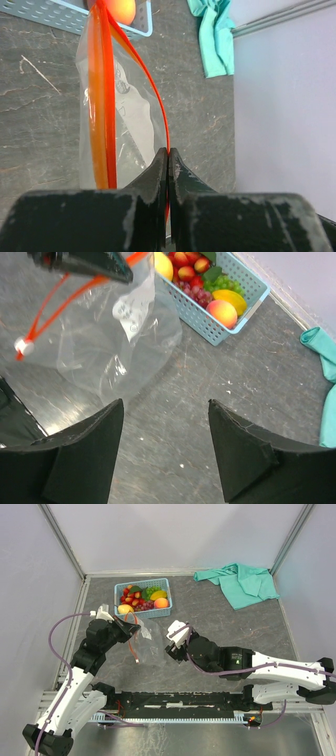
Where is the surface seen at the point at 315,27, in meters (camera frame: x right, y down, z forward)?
(0.531, -0.362, 0.744)

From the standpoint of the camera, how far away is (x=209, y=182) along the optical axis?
2.171ft

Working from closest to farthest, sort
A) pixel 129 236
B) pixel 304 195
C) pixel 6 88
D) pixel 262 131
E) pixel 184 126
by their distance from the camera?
pixel 129 236 < pixel 6 88 < pixel 184 126 < pixel 304 195 < pixel 262 131

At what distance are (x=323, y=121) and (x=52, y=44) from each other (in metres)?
0.82

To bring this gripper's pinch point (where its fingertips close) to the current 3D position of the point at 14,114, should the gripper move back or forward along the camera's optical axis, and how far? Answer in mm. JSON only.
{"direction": "forward", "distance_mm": 116}

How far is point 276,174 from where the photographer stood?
774 mm

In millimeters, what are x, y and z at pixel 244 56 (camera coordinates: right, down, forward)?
(324, -304, 896)

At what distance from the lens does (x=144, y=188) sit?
80 millimetres

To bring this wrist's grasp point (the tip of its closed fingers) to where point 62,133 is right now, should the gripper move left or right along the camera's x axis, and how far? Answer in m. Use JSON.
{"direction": "left", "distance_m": 0.164}

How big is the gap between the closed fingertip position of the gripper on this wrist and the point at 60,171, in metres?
0.23

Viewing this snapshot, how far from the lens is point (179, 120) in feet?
1.81

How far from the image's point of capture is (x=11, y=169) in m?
0.26

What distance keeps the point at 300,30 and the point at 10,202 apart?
98.2 centimetres

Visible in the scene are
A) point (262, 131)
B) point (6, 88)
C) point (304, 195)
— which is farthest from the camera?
point (262, 131)

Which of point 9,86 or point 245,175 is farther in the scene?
point 245,175

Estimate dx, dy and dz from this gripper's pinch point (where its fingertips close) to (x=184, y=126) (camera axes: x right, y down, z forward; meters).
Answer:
(0.039, -0.018, 0.420)

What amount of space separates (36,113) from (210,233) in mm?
322

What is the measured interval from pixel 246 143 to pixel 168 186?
82.6 cm

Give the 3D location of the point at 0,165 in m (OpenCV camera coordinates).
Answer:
(-0.211, 0.049, 0.251)

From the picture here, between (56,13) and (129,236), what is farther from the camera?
(56,13)

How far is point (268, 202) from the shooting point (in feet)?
0.11

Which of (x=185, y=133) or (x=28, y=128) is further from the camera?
(x=185, y=133)

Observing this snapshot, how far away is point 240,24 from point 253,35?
7.4 cm

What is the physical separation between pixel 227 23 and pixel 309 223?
90.6cm

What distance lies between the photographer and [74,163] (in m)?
0.32

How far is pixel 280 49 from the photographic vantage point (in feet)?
2.65

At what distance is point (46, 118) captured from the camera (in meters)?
0.29
